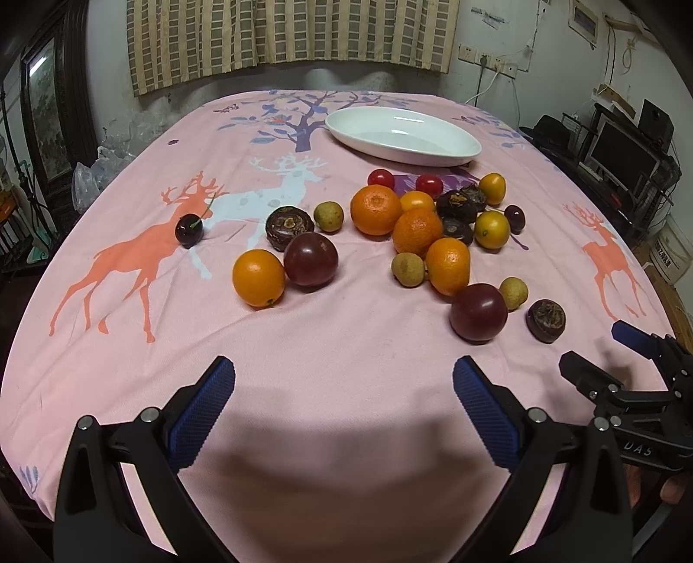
Who is nearer to the camera, the empty white oval dish at 402,135 or the pink deer-print tablecloth at 346,346?

pink deer-print tablecloth

Please tell me the depth of point 234,127 as seen from the camera. (Unit: inches) Round it. Leave out the unit.

17

So how far away from us is the cherry at 189,229 in this picture? (Unit: inches) Round it. Leave out the unit.

8

Quick one: how much further out is point 442,157 than point 191,270? (Unit: inches) Round it. Leave out the unit.

4

Say the depth of point 521,163. (Unit: inches) Round it. Leave out the unit.

16

how far between the cherry at 189,229 and point 214,264
(Unit: inches) Round it. Leave out the unit.

2

